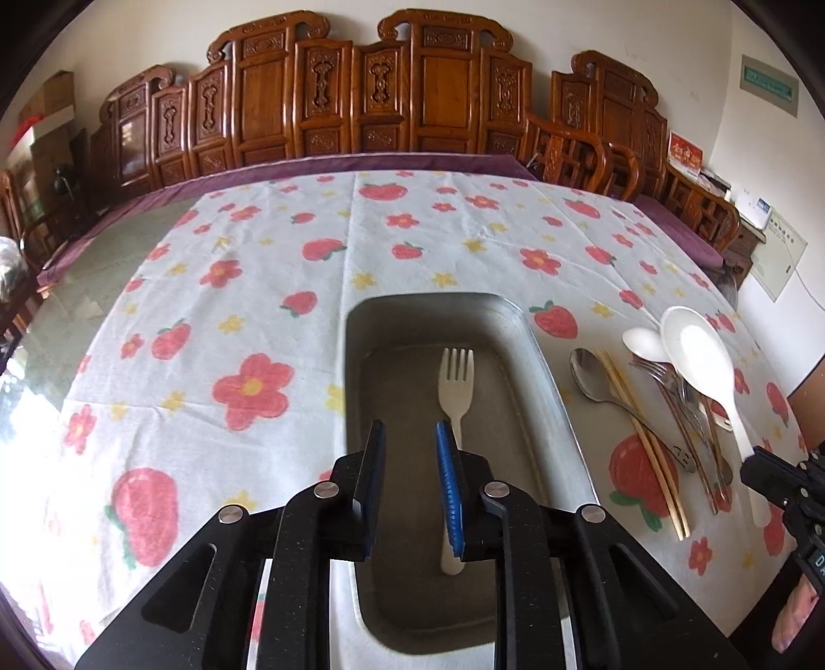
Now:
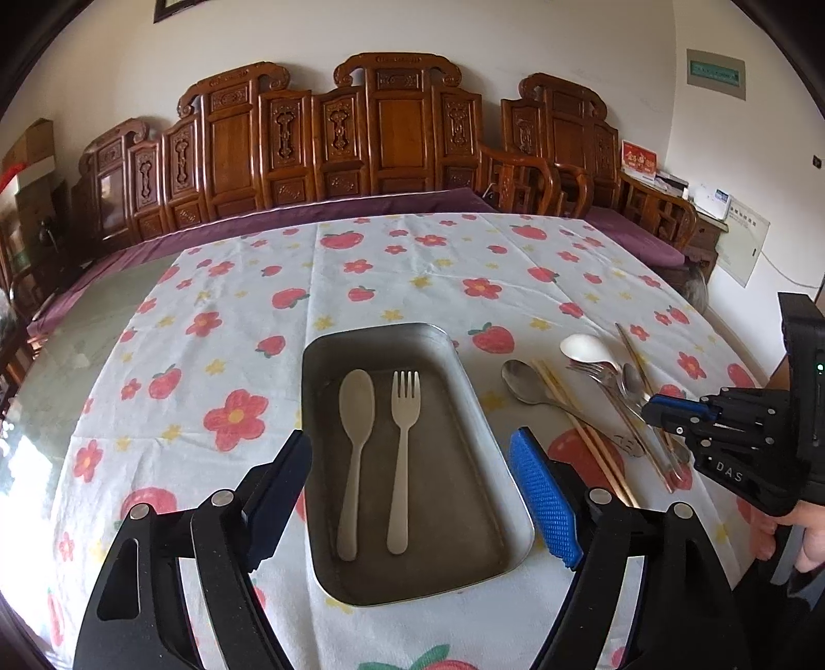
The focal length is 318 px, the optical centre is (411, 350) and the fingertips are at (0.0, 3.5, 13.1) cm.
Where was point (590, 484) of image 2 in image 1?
[648, 498]
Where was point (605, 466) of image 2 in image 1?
[662, 479]
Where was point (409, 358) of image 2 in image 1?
[466, 333]
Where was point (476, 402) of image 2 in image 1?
[555, 395]
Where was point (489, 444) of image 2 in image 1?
[566, 447]
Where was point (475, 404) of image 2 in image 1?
[554, 397]
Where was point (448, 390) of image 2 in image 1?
[512, 376]
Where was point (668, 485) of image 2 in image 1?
[713, 505]
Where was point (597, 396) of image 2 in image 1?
[657, 399]
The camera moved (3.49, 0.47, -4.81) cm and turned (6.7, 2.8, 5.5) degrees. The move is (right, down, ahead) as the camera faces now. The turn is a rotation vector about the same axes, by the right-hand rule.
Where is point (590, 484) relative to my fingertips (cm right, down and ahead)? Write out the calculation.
In image 1: (648, 498)
Lens distortion: too large to triangulate
Depth by eye ≈ 21.6 cm
Right of the camera ≈ 14.8 cm
Down from the camera ≈ 11.1 cm
Offset = (right, down, depth) − fingertips = (14.8, 11.1, 21.6) − (0.0, 3.5, 13.1) = (14.8, 7.6, 8.5) cm
Would closing now pinch that exact spot? no
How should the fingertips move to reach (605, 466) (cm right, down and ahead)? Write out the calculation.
In image 1: (662, 479)
Lens distortion: too large to triangulate
Depth by eye ≈ 22.4 cm
Right of the camera ≈ 16.7 cm
Down from the camera ≈ 9.9 cm
Offset = (right, down, depth) − fingertips = (16.7, 9.9, 22.4) − (0.0, 3.5, 13.1) = (16.7, 6.4, 9.3) cm
Would closing now pinch that exact spot? no
